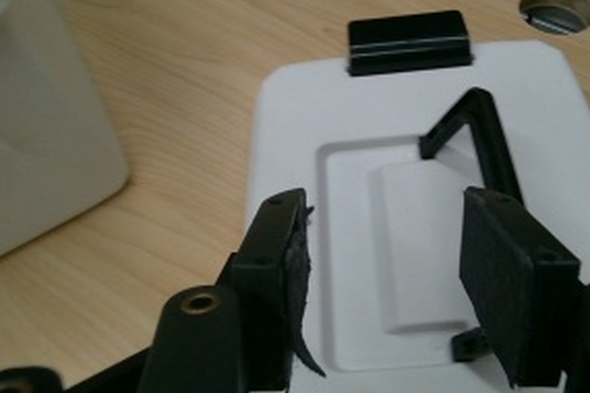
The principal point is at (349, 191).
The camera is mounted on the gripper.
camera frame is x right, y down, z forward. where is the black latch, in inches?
[1.2, -3.2, 9.6]
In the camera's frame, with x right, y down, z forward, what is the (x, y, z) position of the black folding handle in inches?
[2.2, -0.9, 6.9]
